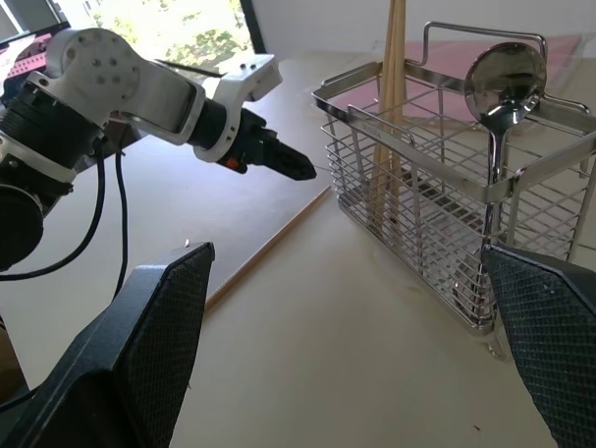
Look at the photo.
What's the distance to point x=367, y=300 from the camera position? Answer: ~327 mm
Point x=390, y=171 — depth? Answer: ~363 mm
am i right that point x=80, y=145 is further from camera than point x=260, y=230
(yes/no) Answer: no
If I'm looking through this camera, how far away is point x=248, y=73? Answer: ~367 mm
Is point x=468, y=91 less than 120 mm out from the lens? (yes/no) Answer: no
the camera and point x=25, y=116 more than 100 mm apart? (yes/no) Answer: yes
